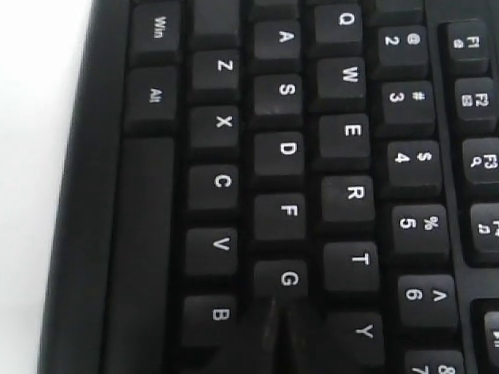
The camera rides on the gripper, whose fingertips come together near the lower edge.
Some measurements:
**Question:** Based on the hand-eye camera, up or down to aim at the key at [152, 87]?
a: down
b: up
**Answer:** b

**Question:** The keyboard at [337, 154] closer than 8 cm to the fingertips?
a: No
b: Yes
**Answer:** b

**Question:** How far ahead of the fingertips, in the direction they point, is the key at [152, 87]?
a: 5.6 cm
b: 15.5 cm
c: 25.9 cm
d: 9.3 cm
**Answer:** a

**Question:** The gripper must shift which way to line up with the key at [152, 87], left or right?
a: right
b: left
**Answer:** b

